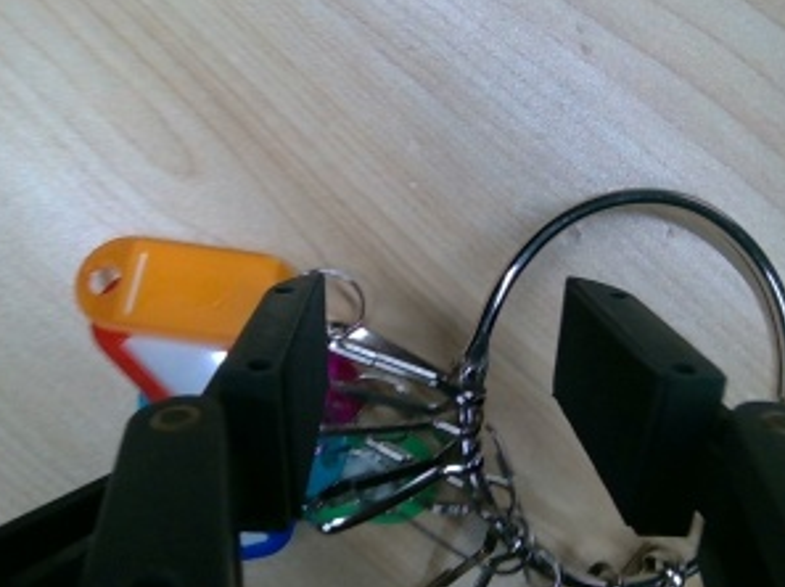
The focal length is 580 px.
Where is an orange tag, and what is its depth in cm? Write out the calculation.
Location: (159, 286)
Edge pixels: (176, 337), (190, 243)
Size in pixels = sqrt((190 - 176)**2 + (337 - 243)**2) = 95 px
Actual size ~ 2.1 cm
Depth = focal length * actual size / size in pixels = 580 * 2.1 / 95 = 12.8 cm
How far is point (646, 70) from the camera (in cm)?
13.0
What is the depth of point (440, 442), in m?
0.122
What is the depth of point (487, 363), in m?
0.121
